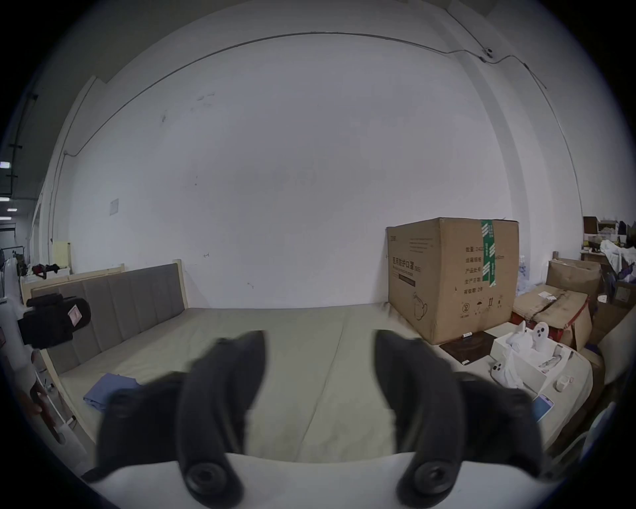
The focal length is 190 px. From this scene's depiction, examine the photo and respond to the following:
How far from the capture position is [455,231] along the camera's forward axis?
0.57 m

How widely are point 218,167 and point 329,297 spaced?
4.011 ft

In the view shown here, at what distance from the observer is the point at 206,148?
115.7 centimetres

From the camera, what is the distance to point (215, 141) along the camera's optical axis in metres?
1.15

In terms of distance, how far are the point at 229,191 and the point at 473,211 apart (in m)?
1.85

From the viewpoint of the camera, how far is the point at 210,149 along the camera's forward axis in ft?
3.80

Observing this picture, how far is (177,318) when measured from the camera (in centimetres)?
96.4

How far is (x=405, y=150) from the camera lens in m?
1.13

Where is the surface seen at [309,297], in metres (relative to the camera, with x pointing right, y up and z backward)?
(-0.055, -0.279, -1.213)

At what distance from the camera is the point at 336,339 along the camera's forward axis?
752 millimetres

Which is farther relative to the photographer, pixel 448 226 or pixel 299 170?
pixel 299 170

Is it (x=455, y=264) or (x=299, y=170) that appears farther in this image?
(x=299, y=170)

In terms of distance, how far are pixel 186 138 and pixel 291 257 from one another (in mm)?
1394

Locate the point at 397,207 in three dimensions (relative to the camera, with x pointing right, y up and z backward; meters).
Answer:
(0.530, 0.314, -1.164)

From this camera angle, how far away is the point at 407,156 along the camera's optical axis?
1132 millimetres

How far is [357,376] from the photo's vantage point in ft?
1.64

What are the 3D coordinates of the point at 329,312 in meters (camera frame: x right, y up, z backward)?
(0.067, -0.341, -1.083)

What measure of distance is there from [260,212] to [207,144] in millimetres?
771

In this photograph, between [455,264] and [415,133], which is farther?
[415,133]

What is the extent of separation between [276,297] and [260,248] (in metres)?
0.34

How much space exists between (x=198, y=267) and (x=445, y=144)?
213.4 centimetres
